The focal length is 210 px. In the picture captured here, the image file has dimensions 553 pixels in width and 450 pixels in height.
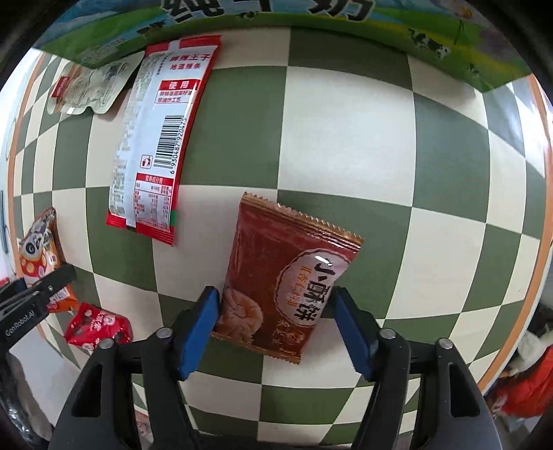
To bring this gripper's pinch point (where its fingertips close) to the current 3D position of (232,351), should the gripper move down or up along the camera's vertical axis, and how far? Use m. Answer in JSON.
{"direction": "down", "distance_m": 0.047}

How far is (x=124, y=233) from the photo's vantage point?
122 mm

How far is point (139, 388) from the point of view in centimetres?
16.7

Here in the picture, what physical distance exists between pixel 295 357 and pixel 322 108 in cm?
13.9

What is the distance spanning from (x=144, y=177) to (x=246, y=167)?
0.063 meters

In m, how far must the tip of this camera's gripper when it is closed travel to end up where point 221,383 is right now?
0.100

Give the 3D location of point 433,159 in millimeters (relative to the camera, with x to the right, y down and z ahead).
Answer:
(94, -44, 94)

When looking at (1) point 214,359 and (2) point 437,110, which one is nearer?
(2) point 437,110

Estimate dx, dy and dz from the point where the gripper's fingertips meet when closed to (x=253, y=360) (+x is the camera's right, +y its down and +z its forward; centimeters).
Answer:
(-1.6, 5.3, 0.4)

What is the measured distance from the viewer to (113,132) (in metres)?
0.107

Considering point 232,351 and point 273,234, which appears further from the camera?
point 232,351

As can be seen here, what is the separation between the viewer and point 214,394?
0.489ft

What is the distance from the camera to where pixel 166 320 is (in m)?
0.133

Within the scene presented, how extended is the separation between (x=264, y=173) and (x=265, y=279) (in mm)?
53

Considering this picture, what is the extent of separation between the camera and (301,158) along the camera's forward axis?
0.103 meters

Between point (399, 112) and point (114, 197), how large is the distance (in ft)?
0.603

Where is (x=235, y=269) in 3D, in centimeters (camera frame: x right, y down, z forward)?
(-1.9, 1.7, 10.2)

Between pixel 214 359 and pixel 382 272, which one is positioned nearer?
pixel 382 272

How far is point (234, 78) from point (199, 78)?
20mm

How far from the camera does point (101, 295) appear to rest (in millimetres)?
139

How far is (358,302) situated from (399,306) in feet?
0.100

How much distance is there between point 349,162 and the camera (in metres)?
0.101

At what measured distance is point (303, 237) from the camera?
0.298 feet

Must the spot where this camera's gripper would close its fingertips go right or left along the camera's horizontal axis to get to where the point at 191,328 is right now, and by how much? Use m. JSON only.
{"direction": "left", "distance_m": 0.034}

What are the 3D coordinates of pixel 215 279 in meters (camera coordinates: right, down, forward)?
(-0.035, 0.027, 0.121)
